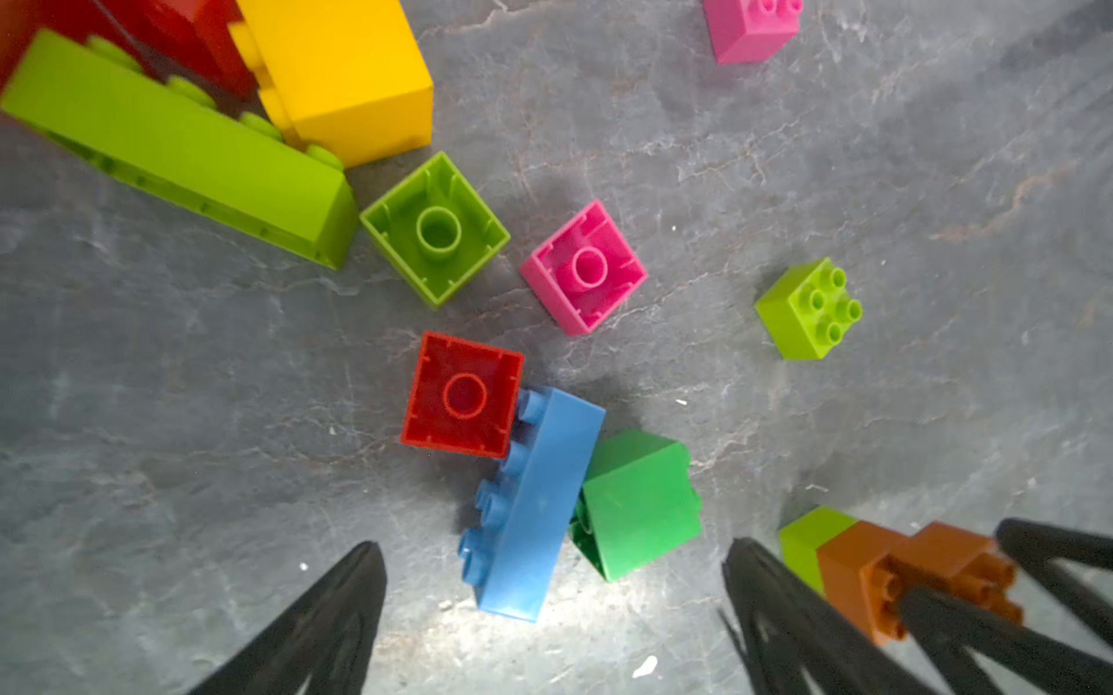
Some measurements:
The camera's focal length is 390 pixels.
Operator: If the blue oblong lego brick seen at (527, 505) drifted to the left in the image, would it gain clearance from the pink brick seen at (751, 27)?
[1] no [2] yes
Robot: [2] yes
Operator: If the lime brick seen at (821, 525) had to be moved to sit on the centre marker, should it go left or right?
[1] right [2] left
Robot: [2] left
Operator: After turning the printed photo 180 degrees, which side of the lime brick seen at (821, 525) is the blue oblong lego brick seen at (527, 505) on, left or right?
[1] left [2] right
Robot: [2] right
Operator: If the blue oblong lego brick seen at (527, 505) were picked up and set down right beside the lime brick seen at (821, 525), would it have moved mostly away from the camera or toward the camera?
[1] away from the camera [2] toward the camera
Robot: [1] away from the camera
